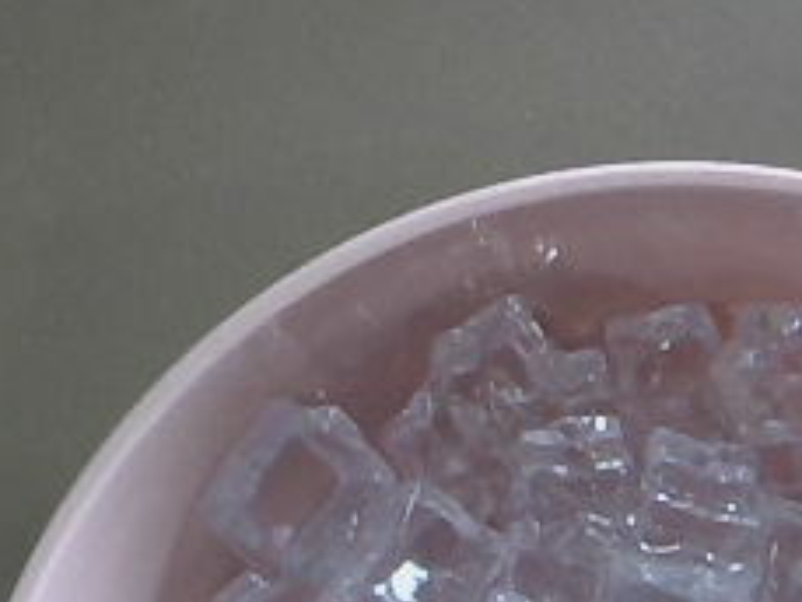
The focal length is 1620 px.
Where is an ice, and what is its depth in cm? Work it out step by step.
Position in the image: (295, 495)
Edges: (248, 562), (355, 429)
Size in the image = √((355 - 248)² + (562 - 429)²) = 171 px
Physical size ≈ 2.9 cm
Depth = focal length · physical size / size in the image = 1620 · 2.9 / 171 = 27.5 cm
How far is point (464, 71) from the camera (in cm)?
32.6
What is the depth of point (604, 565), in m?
0.275
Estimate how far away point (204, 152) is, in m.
0.329
